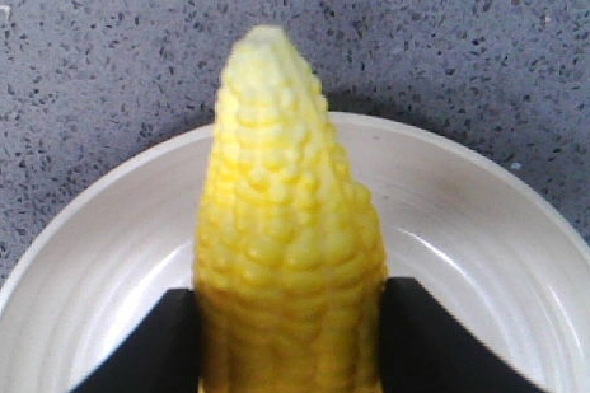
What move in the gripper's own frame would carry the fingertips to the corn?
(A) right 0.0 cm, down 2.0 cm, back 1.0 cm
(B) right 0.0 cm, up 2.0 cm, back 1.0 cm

(B) right 0.0 cm, up 2.0 cm, back 1.0 cm

